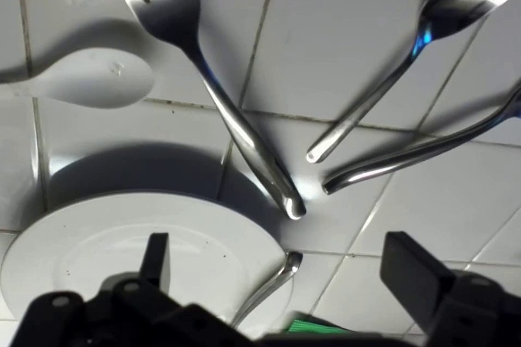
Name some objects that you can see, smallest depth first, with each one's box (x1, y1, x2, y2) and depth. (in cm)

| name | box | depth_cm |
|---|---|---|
| silver metal spoon | [126, 0, 306, 220] | 17.7 |
| silver metal spoon | [230, 251, 303, 329] | 28.0 |
| white plate | [1, 193, 292, 338] | 29.1 |
| green object | [287, 320, 350, 334] | 35.5 |

